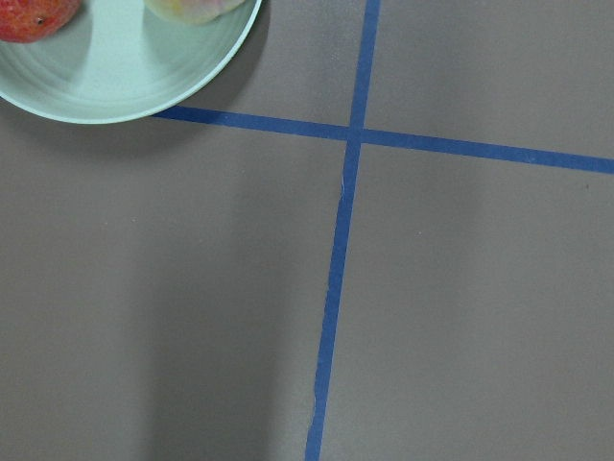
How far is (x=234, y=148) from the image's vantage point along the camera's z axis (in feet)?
1.032

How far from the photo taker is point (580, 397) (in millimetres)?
306

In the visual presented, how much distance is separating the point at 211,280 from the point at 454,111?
0.684 feet

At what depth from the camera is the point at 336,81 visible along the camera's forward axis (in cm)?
31.4

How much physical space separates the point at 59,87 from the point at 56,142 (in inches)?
1.51

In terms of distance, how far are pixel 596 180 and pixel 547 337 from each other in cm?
11.5

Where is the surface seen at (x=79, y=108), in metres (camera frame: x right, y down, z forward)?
(-0.155, -0.082, 0.301)

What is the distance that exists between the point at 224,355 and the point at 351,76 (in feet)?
0.711

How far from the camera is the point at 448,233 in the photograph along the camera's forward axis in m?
0.310

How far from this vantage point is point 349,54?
0.315m

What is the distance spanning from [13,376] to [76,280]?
8.1 centimetres

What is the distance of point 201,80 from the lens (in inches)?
11.32

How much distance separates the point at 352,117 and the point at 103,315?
0.225 m

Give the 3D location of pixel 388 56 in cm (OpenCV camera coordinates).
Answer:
(5.7, -12.3, 31.4)

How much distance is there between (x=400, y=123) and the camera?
31.3 centimetres

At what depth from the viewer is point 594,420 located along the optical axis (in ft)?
1.001

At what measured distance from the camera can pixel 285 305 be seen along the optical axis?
1.021 feet

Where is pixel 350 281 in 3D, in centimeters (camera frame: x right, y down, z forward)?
(3.0, 3.7, 31.1)
